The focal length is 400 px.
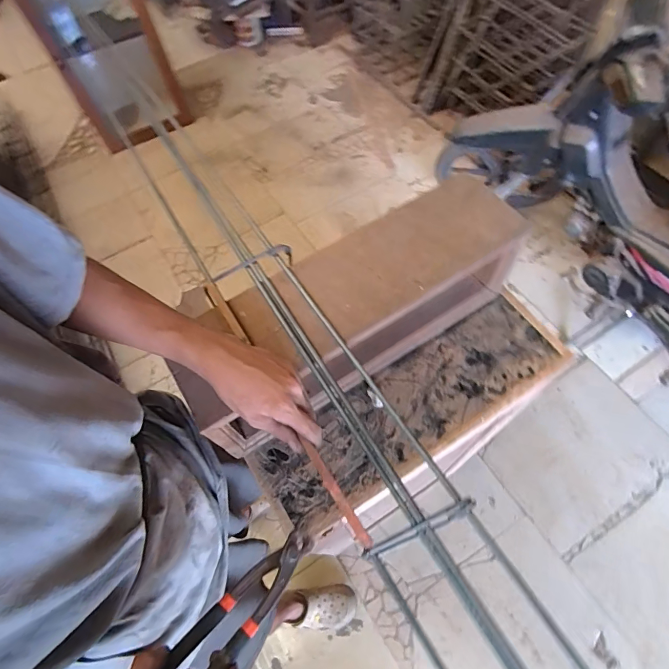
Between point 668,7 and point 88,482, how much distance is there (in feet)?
4.672

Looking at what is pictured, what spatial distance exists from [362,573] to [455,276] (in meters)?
1.124

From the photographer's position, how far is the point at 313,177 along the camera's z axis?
2.266m

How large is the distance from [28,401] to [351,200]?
6.680ft

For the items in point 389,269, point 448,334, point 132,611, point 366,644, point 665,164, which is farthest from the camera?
point 665,164

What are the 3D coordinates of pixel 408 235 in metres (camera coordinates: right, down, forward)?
(0.099, -0.128, 0.547)

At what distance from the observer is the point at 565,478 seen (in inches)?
54.25

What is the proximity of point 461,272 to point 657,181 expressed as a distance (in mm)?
2172

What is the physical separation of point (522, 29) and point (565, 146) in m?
0.835

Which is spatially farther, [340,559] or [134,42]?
[134,42]

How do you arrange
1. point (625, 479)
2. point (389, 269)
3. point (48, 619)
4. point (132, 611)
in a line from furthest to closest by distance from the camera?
point (625, 479)
point (389, 269)
point (132, 611)
point (48, 619)

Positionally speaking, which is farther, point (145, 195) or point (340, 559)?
point (145, 195)

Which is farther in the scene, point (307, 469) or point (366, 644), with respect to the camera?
point (366, 644)

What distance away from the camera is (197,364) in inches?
16.11

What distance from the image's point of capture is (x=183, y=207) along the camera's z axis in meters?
2.239

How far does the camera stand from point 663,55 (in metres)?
0.934

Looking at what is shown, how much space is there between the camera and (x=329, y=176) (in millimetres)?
2227

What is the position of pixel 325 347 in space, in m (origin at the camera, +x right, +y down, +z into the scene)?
(-0.009, 0.017, 0.467)

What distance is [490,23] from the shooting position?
188.1cm

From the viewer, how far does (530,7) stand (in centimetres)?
176.4

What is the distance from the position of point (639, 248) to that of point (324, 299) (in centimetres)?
134.3

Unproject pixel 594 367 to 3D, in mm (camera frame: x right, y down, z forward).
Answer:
(1023, 135, 1562)

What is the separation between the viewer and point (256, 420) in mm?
402
